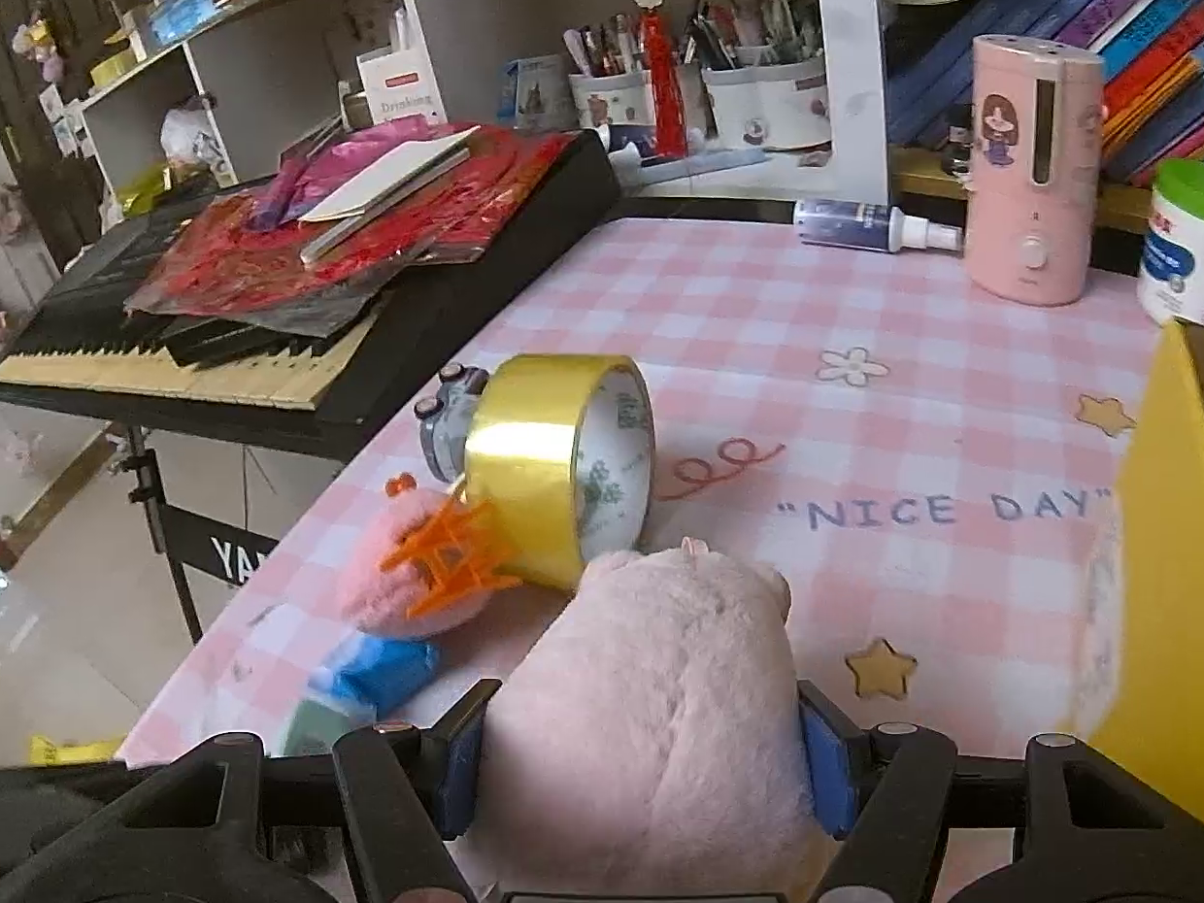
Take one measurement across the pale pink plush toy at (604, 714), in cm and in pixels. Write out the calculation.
Physical size: about 5.2 cm
Edges: (489, 709), (800, 724)
Size in the image = sqrt((800 - 489)^2 + (724 - 709)^2) = 311 px
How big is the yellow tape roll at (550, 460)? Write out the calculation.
Physical size: about 8.6 cm
Edges: (552, 587), (566, 353)
Size in the image = sqrt((566 - 552)^2 + (587 - 353)^2) = 234 px
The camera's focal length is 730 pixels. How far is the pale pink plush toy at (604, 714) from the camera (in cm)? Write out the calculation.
Depth = focal length * physical size / size in the image = 730 * 5.2 / 311 = 12.2 cm
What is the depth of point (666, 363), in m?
0.403
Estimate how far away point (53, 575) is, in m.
1.611
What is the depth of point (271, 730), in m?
0.268
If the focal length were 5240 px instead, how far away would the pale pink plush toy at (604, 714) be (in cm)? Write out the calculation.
Depth = focal length * physical size / size in the image = 5240 * 5.2 / 311 = 87.6 cm
